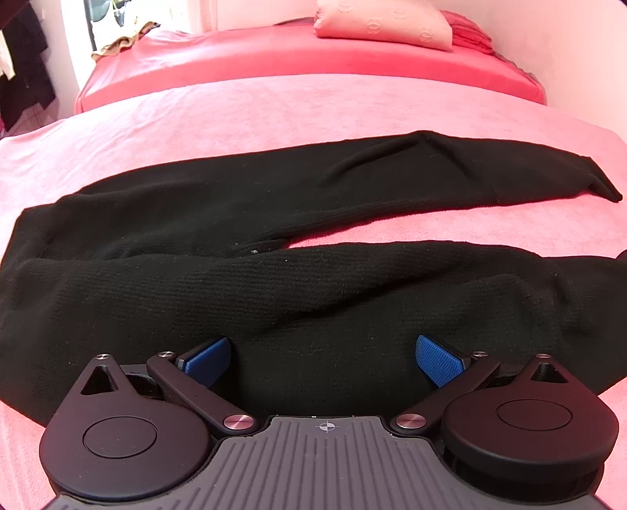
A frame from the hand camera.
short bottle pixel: not in the image
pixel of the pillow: column 381, row 22
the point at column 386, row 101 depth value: 15.0 inches
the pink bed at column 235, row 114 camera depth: 13.8 inches
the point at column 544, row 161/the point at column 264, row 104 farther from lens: the point at column 264, row 104
